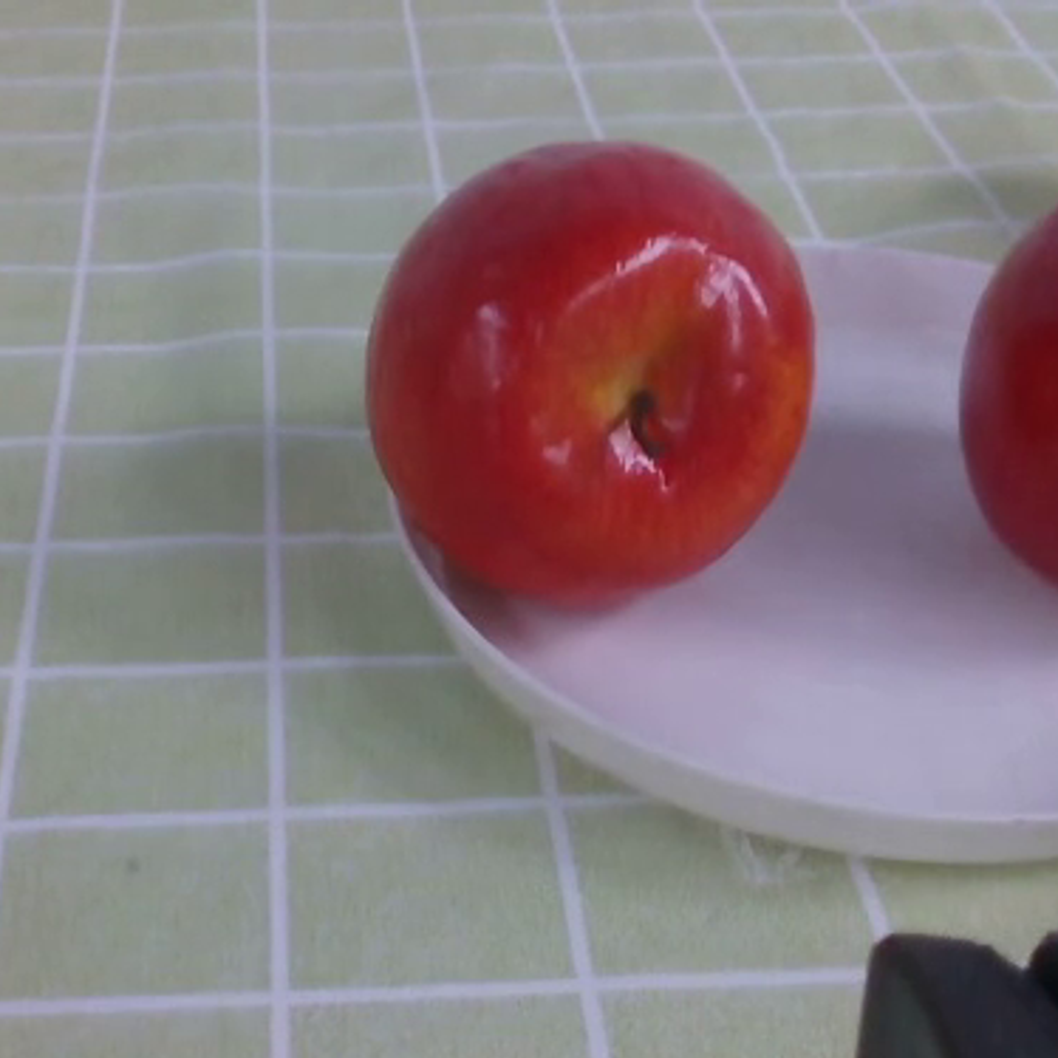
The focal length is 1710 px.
- I'd like to know the width of the red apple seen at column 589, row 346. A rough figure will do.
- 8 centimetres, roughly.
- Distance of the red apple seen at column 589, row 346 from the lens? A rough figure will do.
- I'd say 28 centimetres.
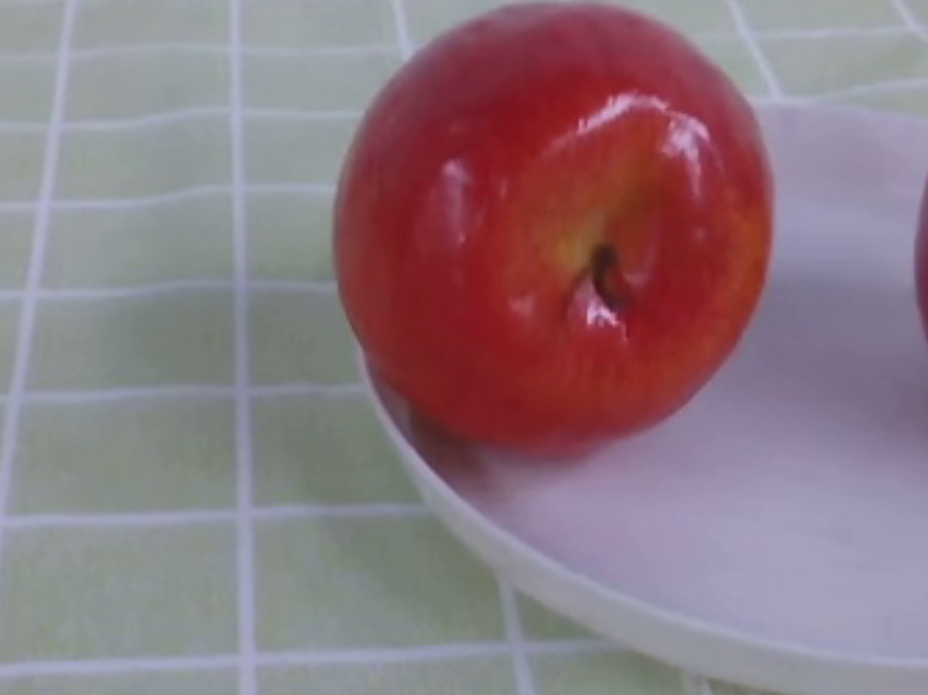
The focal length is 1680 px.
- Distance of the red apple seen at column 552, row 203 from the lens? A rough figure will do.
- I'd say 28 centimetres.
